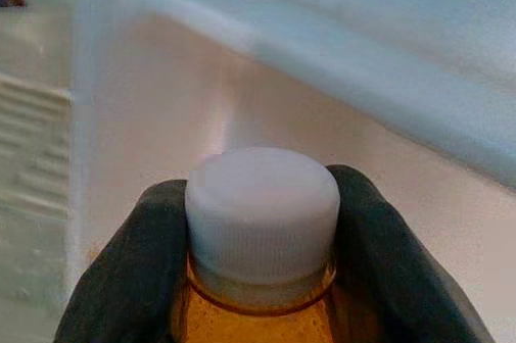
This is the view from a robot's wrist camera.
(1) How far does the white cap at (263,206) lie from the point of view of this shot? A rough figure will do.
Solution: About 7 centimeters
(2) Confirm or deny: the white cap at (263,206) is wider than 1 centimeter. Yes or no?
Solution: Yes
